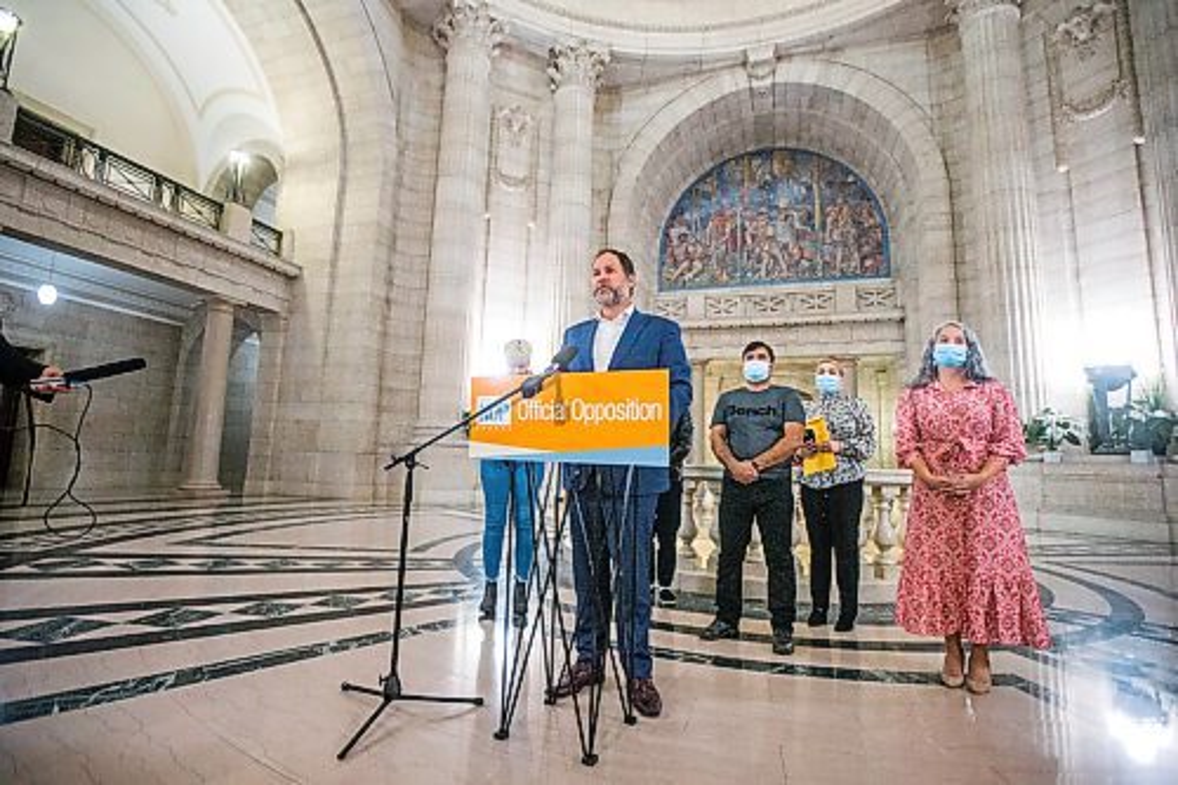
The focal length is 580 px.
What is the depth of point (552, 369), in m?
1.752
